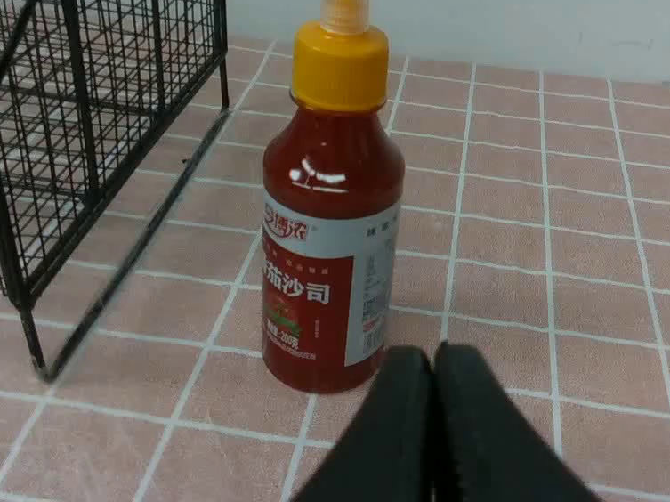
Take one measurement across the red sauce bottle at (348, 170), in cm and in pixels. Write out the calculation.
True size ≈ 4.9 cm
Edges: (262, 170), (404, 171)
Size in the image = √((404 − 262)² + (171 − 170)²) = 142 px
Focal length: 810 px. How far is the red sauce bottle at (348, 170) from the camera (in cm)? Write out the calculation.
Distance from the camera = focal length × true size / size in the image = 810 × 4.9 / 142 = 28.0 cm
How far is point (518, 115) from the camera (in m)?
0.55
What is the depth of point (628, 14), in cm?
57.8
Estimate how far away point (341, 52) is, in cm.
25.3
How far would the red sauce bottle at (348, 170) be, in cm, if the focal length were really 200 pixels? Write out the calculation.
Distance from the camera = focal length × true size / size in the image = 200 × 4.9 / 142 = 6.9 cm
